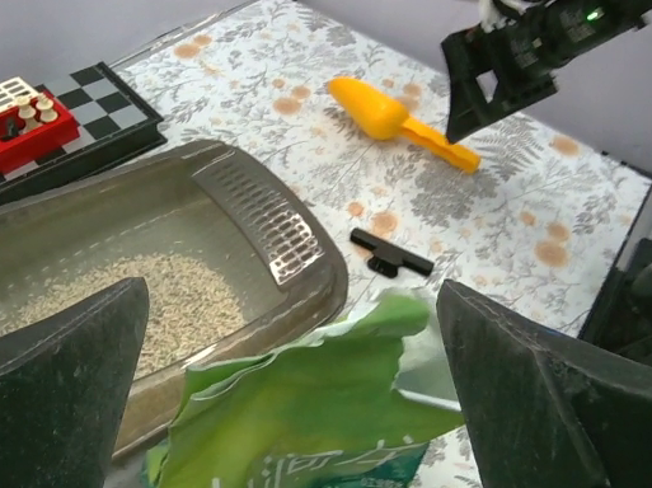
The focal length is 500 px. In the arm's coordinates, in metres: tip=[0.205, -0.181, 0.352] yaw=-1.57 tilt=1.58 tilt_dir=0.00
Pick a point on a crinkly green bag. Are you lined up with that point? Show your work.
Crinkly green bag: pixel (300, 436)
Going straight down, the gripper lands at: (272, 411)
Error right in the image ≈ 0.015 m
Error up in the image ≈ -0.003 m
Image right, in the arm's axes = (cos(yaw), sin(yaw)) = (cos(-1.57), sin(-1.57)) = (0.001, -1.000)
Image up, in the arm's axes = (-sin(yaw), cos(yaw)) = (1.000, 0.001)
Move = error right × image right + error up × image up = 0.015 × (0.001, -1.000) + (-0.003) × (1.000, 0.001) = (-0.003, -0.015) m
New position = tip + move = (0.205, -0.181) + (-0.003, -0.015) = (0.202, -0.196) m
Length of the move = √((-0.003)² + (-0.015)²) = 0.015 m
Lined up (within 0.02 m)? 0.015 < 0.02, so yes
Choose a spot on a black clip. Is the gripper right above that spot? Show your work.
Black clip: pixel (388, 258)
Going straight down, the gripper lands at: (272, 411)
Error right in the image ≈ 0.132 m
Error up in the image ≈ 0.252 m
Image right, in the arm's axes = (cos(yaw), sin(yaw)) = (cos(-1.57), sin(-1.57)) = (0.001, -1.000)
Image up, in the arm's axes = (-sin(yaw), cos(yaw)) = (1.000, 0.001)
Move = error right × image right + error up × image up = 0.132 × (0.001, -1.000) + 0.252 × (1.000, 0.001) = (0.252, -0.132) m
New position = tip + move = (0.205, -0.181) + (0.252, -0.132) = (0.457, -0.313) m
Length of the move = √(0.252² + (-0.132)²) = 0.284 m
Lined up (within 0.02 m)? 0.284 ≥ 0.02, so no
